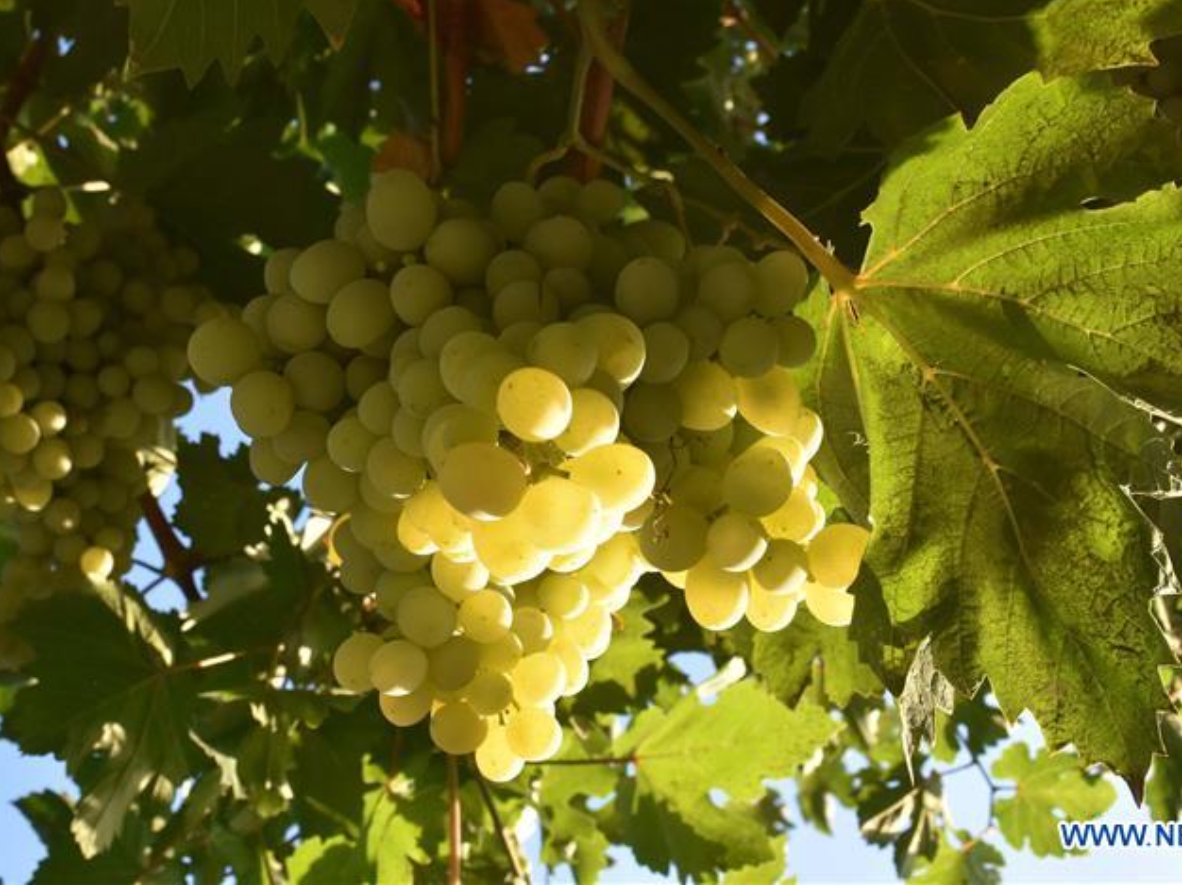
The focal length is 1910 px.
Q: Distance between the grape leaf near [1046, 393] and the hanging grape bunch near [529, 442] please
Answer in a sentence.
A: The estimated distance from the hanging grape bunch near [529, 442] to the grape leaf near [1046, 393] is 13.2 cm.
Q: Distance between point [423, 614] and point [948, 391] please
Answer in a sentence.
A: The estimated distance from point [948, 391] to point [423, 614] is 14.5 cm.
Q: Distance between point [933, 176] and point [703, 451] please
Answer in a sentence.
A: The estimated distance from point [703, 451] to point [933, 176] is 9.1 cm.
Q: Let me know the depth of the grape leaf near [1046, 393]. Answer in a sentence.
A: From where the picture was taken, the grape leaf near [1046, 393] is about 47.3 cm away.
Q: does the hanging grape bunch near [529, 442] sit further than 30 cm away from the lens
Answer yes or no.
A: yes
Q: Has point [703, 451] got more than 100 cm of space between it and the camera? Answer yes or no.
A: no
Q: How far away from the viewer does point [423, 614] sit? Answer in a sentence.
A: The distance between the lens and point [423, 614] is 46.8 cm.
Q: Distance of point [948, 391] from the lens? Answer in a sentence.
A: From where the picture was taken, point [948, 391] is about 48.8 cm away.
